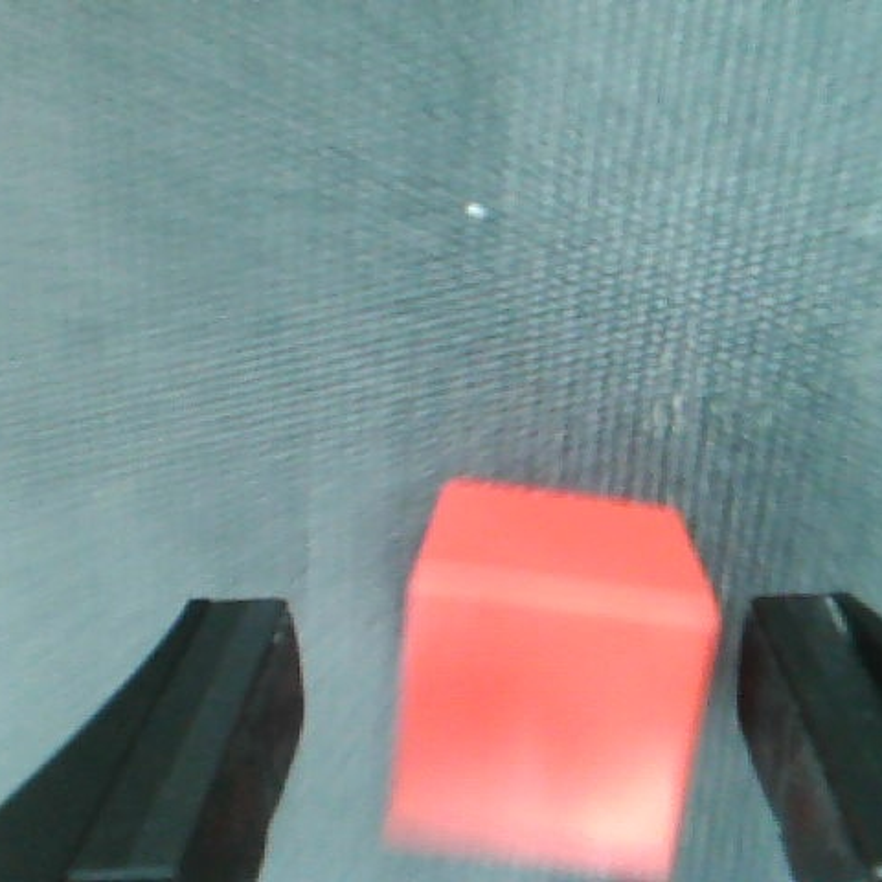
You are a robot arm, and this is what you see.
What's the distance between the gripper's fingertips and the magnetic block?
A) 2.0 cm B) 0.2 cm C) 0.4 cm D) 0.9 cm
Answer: A
